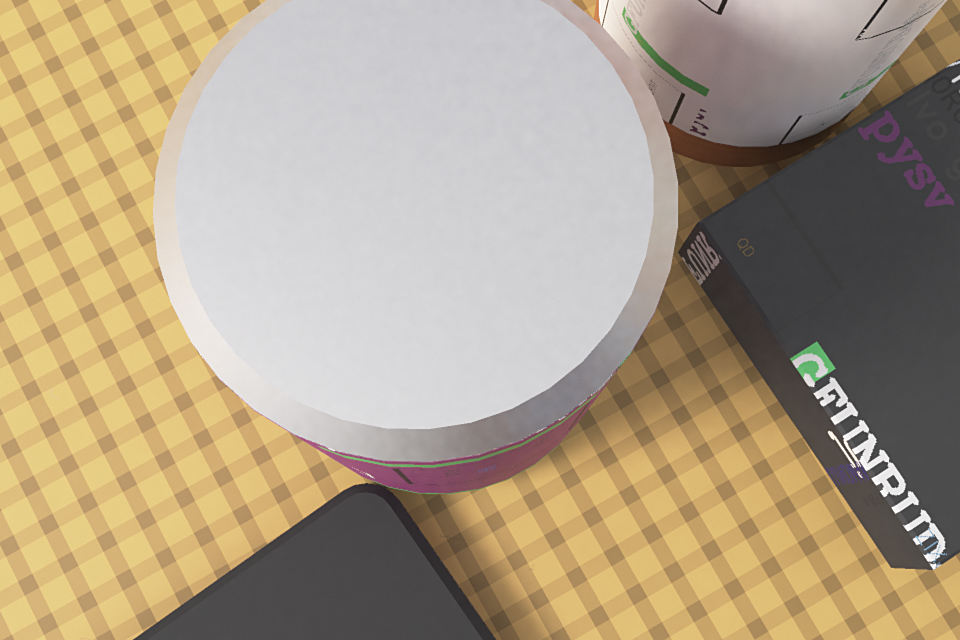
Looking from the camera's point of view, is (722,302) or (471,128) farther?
(722,302)

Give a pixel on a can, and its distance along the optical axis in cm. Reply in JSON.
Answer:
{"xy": [417, 227], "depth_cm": 17.4}

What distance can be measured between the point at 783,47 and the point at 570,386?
3.40 inches

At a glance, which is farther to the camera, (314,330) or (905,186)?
(905,186)

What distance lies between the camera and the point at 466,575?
0.273 m

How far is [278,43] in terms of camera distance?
0.178m

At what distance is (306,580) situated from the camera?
26.1 centimetres

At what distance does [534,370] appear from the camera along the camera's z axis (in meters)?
0.170

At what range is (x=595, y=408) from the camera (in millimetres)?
280

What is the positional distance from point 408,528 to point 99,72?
128 millimetres

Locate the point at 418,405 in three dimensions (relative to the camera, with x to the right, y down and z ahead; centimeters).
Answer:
(-0.8, 1.1, 16.9)

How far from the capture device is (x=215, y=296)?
172 millimetres

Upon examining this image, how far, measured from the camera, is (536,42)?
0.585 ft

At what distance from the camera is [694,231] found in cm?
26.4

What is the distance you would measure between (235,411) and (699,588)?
0.354ft

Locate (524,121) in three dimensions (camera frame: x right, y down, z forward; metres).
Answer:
(0.006, -0.028, 0.176)

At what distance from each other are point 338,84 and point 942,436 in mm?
145

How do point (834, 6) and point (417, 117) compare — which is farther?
point (834, 6)
